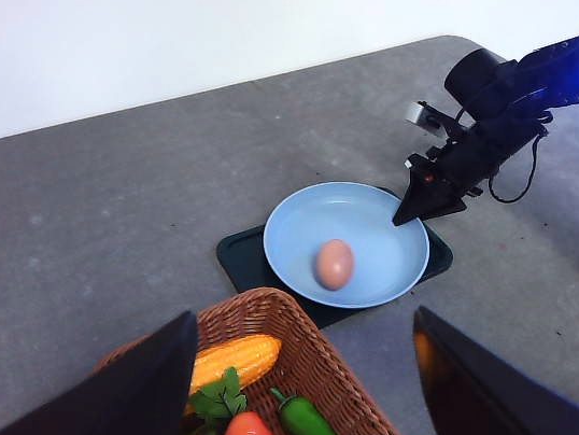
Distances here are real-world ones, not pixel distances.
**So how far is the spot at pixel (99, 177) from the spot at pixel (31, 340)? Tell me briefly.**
About 26.2 centimeters apart.

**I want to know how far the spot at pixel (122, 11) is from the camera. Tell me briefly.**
Maybe 72.6 centimeters.

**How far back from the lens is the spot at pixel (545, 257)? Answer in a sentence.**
Its depth is about 64.0 centimeters.

